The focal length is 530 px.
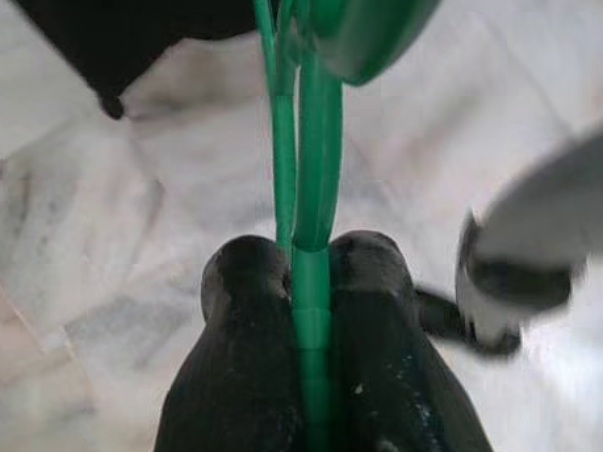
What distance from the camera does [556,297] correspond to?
1.295 feet

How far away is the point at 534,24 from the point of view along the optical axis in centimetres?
93.3

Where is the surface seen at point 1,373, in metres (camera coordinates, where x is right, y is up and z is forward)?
(-0.451, -0.223, 0.747)

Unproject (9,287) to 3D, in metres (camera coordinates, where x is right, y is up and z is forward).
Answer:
(-0.457, -0.096, 0.785)

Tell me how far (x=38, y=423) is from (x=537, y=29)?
3.318 ft

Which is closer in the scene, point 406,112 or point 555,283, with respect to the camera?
point 555,283

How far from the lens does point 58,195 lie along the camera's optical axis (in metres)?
0.83

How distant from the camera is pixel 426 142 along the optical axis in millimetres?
860

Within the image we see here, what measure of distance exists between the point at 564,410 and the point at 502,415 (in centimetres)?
8.3

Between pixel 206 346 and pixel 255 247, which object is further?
pixel 255 247

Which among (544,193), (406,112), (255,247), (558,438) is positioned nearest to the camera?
(255,247)

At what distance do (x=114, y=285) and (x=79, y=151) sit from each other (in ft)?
0.79

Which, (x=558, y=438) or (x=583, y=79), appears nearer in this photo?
(x=558, y=438)

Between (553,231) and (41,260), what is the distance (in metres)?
0.73

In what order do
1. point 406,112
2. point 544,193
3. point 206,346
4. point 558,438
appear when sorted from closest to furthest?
point 206,346 < point 544,193 < point 558,438 < point 406,112

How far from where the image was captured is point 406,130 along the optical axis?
0.86 m

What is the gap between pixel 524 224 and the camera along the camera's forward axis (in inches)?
14.14

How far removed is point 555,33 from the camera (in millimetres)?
929

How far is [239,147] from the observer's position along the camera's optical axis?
85.7 cm

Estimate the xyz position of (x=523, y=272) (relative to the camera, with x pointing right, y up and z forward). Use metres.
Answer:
(0.158, -0.034, 0.393)

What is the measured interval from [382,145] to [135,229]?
41.2cm

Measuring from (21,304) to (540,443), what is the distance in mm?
771

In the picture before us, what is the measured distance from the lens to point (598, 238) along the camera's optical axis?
0.33 meters
